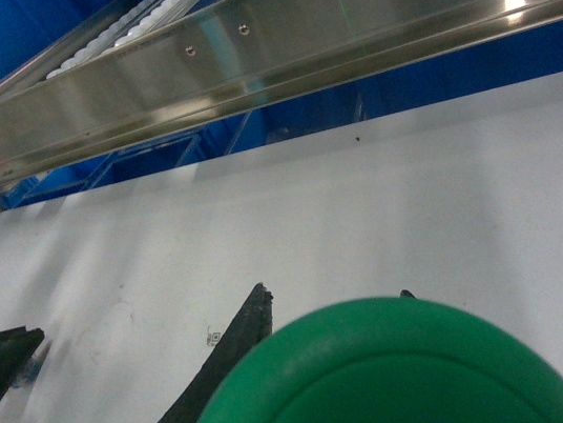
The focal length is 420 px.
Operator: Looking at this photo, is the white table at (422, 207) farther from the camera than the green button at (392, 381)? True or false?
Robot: true
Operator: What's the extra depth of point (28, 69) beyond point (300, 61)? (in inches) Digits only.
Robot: 13.8
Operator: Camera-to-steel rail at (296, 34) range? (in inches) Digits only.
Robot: 13.3
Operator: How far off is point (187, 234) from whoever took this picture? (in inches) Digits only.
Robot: 18.5
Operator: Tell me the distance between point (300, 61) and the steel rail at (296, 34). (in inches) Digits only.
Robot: 0.9
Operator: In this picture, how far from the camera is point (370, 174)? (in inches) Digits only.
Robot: 15.5
